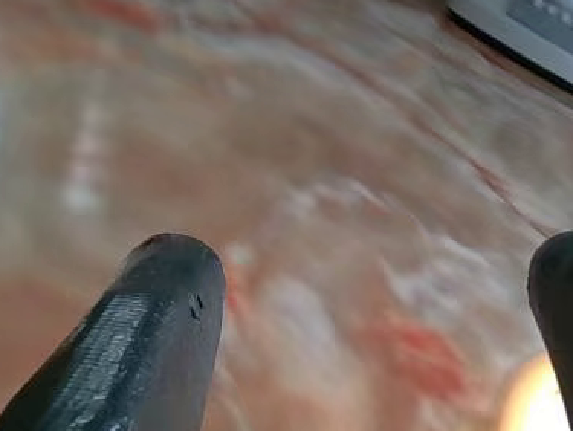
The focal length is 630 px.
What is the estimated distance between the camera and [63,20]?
328mm

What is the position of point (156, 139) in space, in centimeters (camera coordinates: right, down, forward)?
(-5.6, -3.3, 27.7)

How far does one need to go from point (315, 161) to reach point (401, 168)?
0.201 feet

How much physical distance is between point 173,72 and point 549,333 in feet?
0.902

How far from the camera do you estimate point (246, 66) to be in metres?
0.377

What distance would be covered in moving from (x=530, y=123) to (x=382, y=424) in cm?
39.6

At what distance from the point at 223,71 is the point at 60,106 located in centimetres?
11.4

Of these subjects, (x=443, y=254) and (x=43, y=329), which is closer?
(x=43, y=329)

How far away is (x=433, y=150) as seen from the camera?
39.4 centimetres

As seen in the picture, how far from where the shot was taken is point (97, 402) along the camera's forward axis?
0.062 meters

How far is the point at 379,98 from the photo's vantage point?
42.5 centimetres

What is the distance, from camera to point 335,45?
0.468 meters

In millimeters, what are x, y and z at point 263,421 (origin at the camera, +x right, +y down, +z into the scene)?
(-7, 62, 188)

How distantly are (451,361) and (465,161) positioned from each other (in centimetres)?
19.1

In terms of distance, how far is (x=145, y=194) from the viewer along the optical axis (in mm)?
246

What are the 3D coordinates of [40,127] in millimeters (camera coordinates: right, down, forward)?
(-95, -34, 252)

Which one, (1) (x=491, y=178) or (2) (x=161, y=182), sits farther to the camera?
(1) (x=491, y=178)

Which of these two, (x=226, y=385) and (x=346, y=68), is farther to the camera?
(x=346, y=68)

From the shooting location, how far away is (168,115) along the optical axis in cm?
29.7

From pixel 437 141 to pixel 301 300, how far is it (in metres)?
0.212

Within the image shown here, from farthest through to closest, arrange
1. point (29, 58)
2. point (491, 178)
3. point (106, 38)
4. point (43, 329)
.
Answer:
point (491, 178)
point (106, 38)
point (29, 58)
point (43, 329)

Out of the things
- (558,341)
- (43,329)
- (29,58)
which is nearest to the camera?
(558,341)

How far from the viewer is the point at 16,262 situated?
0.643ft
